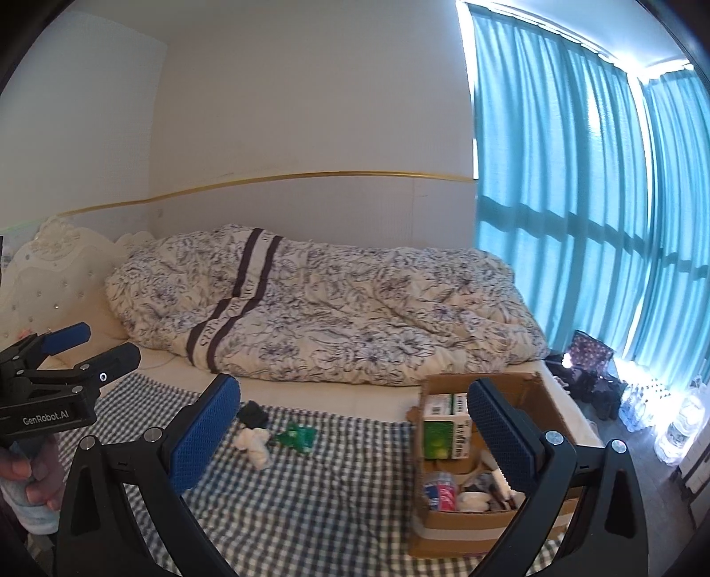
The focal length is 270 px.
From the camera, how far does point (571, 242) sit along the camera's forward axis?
1.285 meters

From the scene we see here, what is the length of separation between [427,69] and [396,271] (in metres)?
1.131

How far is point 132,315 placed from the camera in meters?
0.791

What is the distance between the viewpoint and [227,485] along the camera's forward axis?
364 mm

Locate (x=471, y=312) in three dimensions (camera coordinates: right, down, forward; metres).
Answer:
(0.344, 0.042, 0.758)

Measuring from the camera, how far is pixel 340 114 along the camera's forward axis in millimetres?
1178

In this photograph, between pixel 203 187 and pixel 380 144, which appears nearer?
pixel 380 144

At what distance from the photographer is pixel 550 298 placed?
1393mm

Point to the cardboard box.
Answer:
(462,524)

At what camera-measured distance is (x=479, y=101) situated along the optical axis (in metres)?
1.088

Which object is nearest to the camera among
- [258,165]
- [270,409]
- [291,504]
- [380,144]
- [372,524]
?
[372,524]

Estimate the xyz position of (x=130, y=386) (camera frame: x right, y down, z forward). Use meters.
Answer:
(-0.652, 0.256, 0.566)

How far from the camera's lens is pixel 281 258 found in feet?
3.591

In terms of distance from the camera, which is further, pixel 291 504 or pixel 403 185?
pixel 403 185

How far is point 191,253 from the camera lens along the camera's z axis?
0.990 m

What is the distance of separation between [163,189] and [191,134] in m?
0.421

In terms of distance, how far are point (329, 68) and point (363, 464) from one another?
65.97 inches

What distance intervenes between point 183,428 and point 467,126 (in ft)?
5.012
